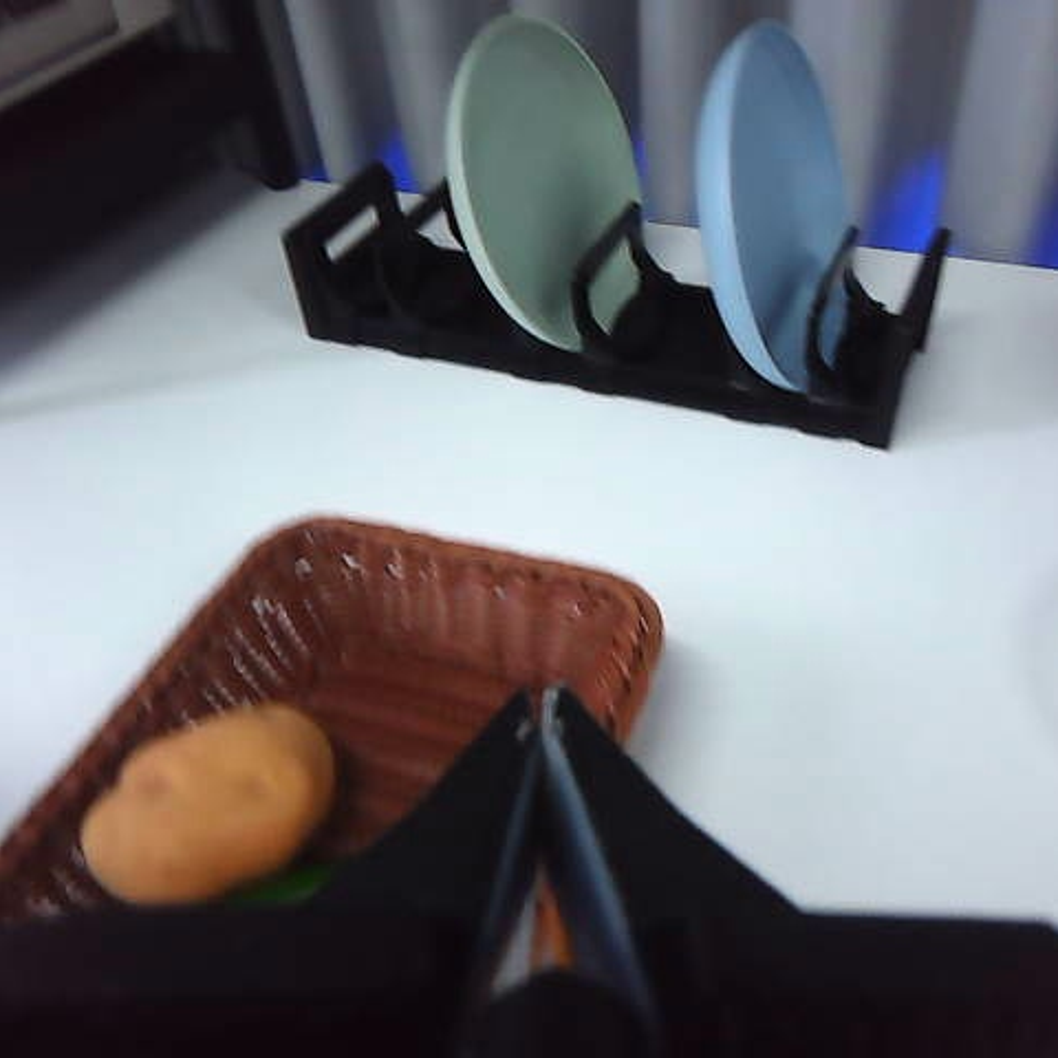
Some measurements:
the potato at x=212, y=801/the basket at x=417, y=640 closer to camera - The potato
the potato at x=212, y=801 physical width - 5.9 cm
